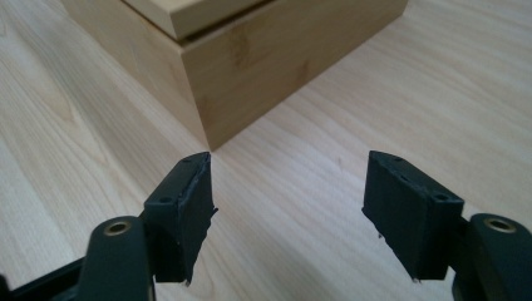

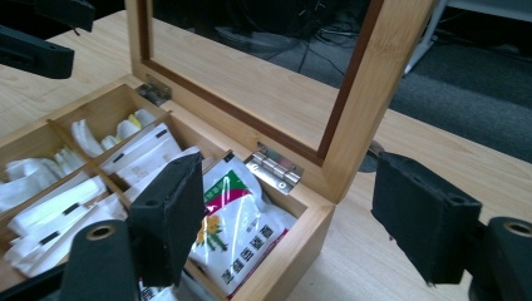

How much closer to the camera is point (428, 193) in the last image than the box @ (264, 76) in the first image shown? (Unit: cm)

9.1 centimeters

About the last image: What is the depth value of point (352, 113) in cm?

14.0 centimeters

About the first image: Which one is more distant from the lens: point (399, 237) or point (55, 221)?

Point (55, 221)

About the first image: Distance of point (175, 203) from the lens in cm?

6.6 centimeters

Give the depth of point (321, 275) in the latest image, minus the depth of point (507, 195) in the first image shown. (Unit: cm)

5.3 centimeters

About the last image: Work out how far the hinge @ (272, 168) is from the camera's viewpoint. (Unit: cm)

18.3 centimeters

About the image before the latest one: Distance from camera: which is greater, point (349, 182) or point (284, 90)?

Point (284, 90)

